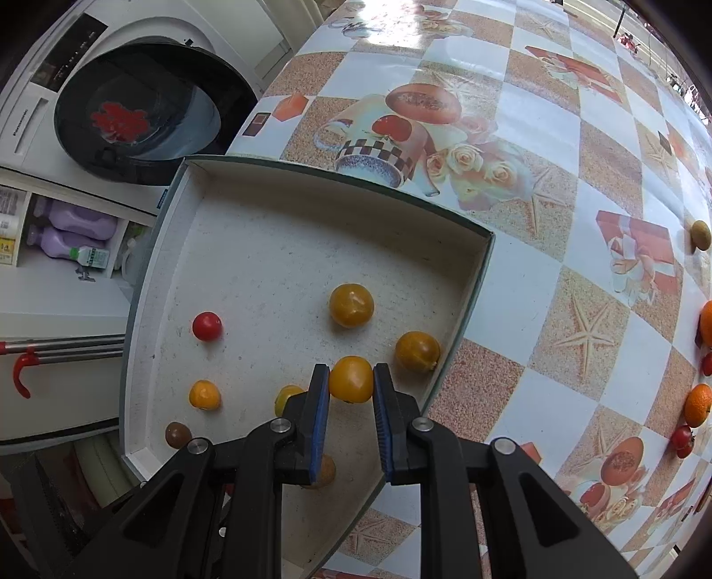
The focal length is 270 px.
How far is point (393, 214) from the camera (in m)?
0.134
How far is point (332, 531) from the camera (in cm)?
14.6
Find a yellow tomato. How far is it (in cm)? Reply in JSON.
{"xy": [352, 374], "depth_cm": 11.0}
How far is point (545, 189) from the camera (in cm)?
12.3
